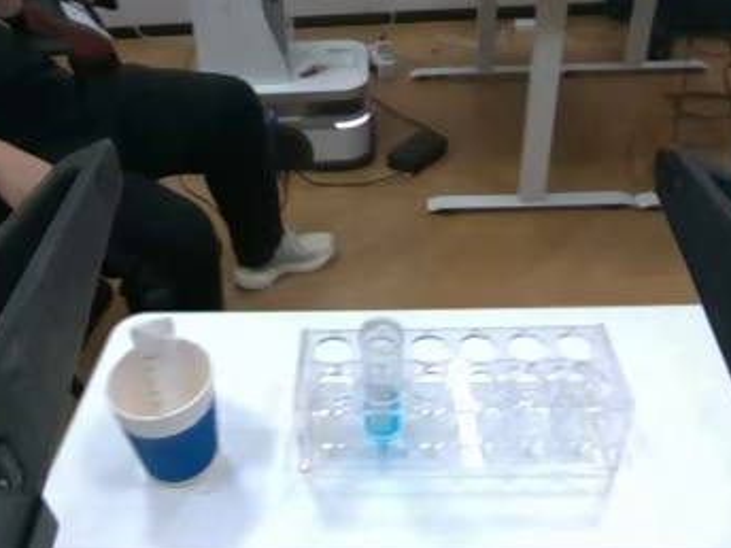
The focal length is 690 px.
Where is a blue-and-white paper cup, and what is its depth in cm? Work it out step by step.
Position in the image: (160, 387)
Endpoints: (153, 321), (171, 484)
Size in pixels = sqrt((171 - 153)^2 + (484 - 321)^2) = 164 px
Actual size: about 11.9 cm
Depth = focal length * actual size / size in pixels = 690 * 11.9 / 164 = 50.1 cm
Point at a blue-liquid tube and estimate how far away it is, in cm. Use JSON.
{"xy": [381, 332], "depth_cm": 47.2}
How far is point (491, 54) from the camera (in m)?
2.779
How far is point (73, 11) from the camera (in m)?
1.988
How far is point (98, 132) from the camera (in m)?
1.288
